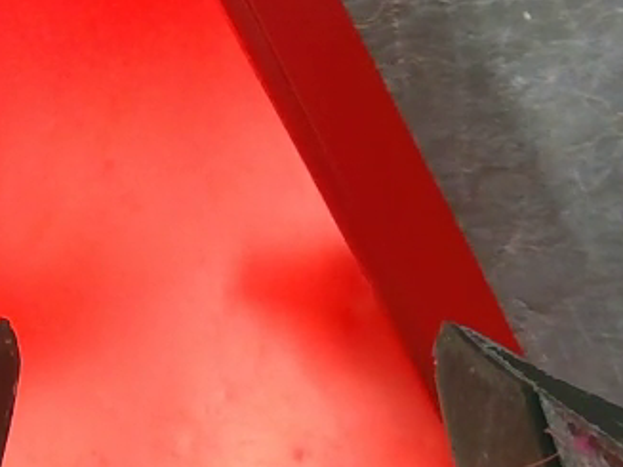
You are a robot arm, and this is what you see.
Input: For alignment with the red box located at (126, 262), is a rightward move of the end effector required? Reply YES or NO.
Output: NO
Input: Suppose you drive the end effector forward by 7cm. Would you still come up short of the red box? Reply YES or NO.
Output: NO
